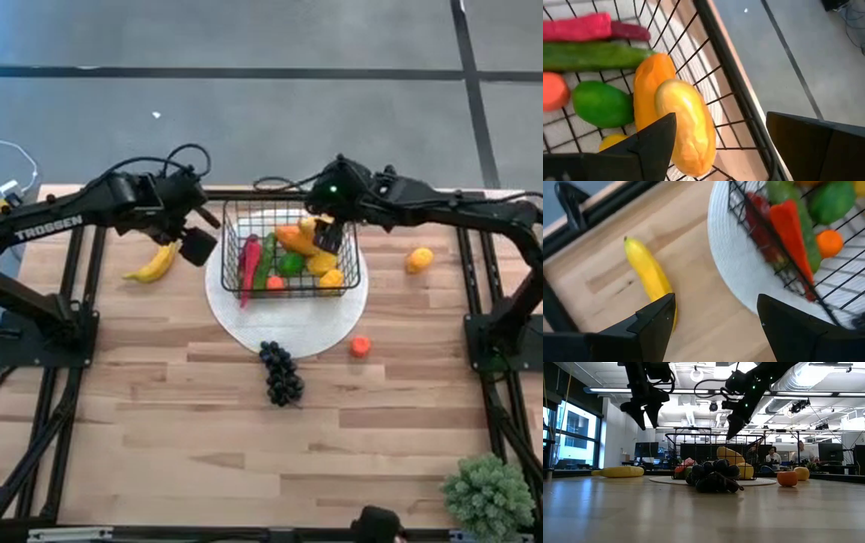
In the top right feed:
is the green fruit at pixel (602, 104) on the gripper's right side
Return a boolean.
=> false
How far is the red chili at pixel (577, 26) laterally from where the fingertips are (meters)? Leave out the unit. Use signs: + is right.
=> -0.148
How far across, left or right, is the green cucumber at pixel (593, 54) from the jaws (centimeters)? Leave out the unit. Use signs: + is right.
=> -14.4
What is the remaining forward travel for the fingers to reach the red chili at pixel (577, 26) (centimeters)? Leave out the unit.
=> 8.8
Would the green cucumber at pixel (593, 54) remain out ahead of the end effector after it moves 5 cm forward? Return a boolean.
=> true
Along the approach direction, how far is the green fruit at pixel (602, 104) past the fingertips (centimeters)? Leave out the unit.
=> 6.3
